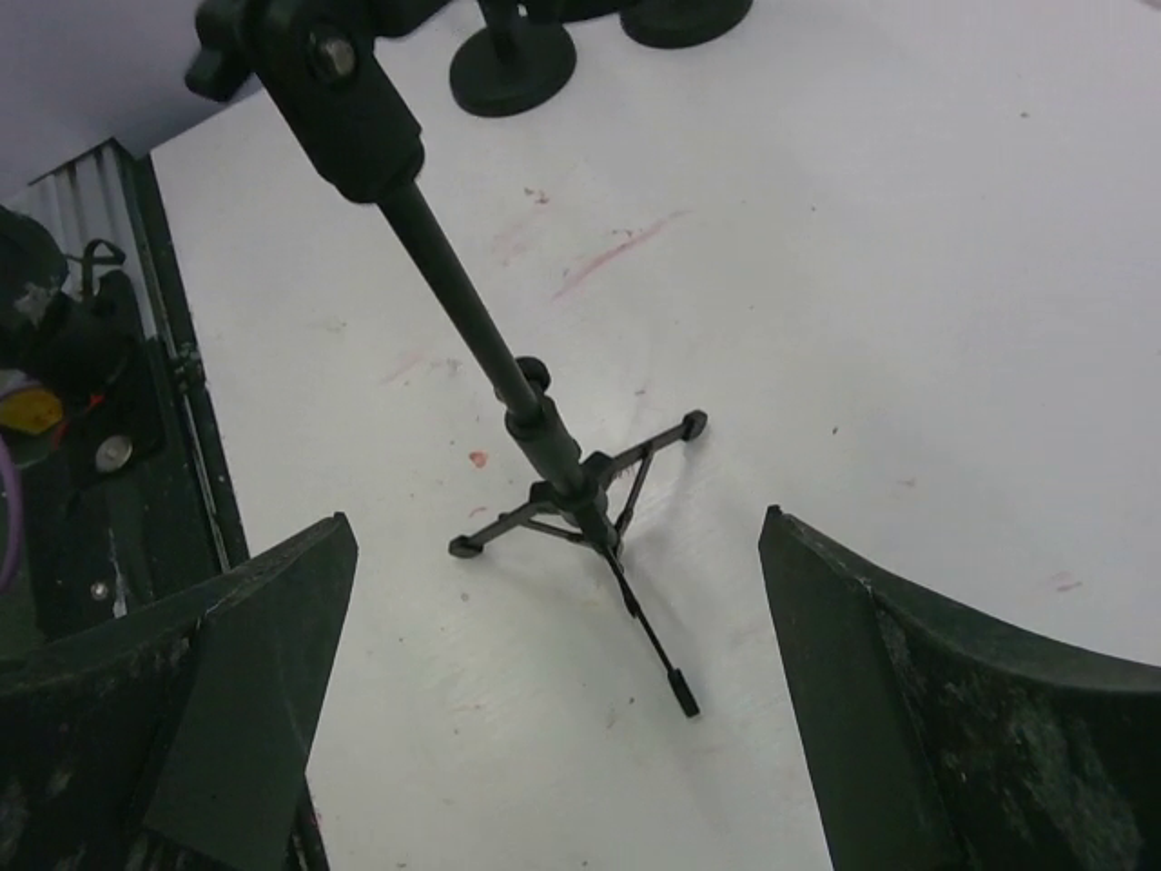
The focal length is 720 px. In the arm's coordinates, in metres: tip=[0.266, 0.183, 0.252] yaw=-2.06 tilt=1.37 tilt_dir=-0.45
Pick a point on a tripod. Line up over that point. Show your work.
Tripod: pixel (309, 46)
Going straight down, the gripper lands at: (670, 696)
Offset right in the picture ≈ -0.028 m
Offset up in the picture ≈ 0.068 m
Picture right, in the arm's axes = (cos(yaw), sin(yaw)) = (cos(-2.06), sin(-2.06)) = (-0.470, -0.883)
Picture up, in the arm's axes = (-sin(yaw), cos(yaw)) = (0.883, -0.470)
Move = offset right × picture right + offset up × picture up = -0.028 × (-0.470, -0.883) + 0.068 × (0.883, -0.470) = (0.073, -0.007) m
New position = tip + move = (0.266, 0.183) + (0.073, -0.007) = (0.339, 0.176) m
Distance to move = √(0.073² + (-0.007)²) = 0.073 m
Lined up to begin with (within 0.02 m)? 0.073 ≥ 0.02, so no
